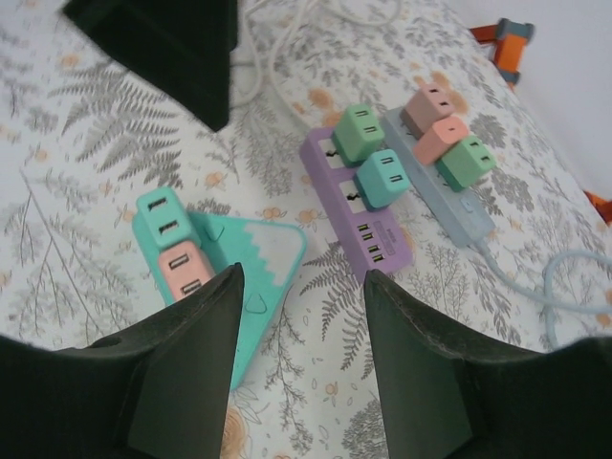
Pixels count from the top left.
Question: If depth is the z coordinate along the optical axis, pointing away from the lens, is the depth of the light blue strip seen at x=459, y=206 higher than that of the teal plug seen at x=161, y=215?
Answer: yes

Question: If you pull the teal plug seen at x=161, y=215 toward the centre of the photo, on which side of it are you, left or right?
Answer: right

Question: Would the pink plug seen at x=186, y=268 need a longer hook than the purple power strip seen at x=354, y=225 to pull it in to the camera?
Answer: no

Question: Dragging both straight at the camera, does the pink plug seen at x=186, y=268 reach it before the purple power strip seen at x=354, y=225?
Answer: yes

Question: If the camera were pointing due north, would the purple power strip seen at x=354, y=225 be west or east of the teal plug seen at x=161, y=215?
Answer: east

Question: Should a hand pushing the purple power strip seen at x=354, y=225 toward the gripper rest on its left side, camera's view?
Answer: no

